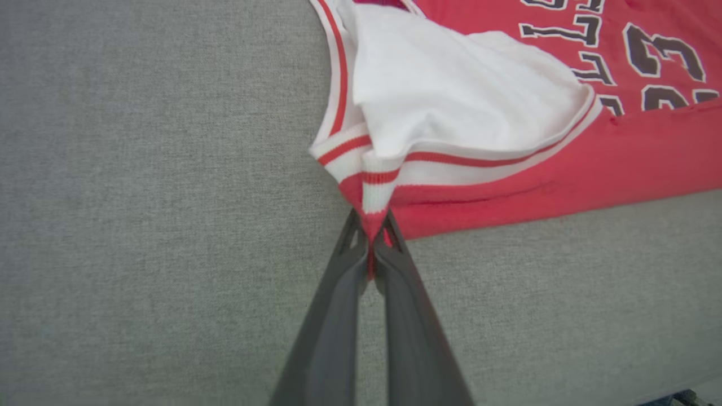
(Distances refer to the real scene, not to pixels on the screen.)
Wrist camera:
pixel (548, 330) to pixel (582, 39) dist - 177 millimetres
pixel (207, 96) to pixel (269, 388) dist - 142 millimetres
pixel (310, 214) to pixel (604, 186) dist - 163 millimetres
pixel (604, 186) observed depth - 150 millimetres
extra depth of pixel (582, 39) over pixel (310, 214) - 36 millimetres
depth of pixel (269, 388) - 119 millimetres
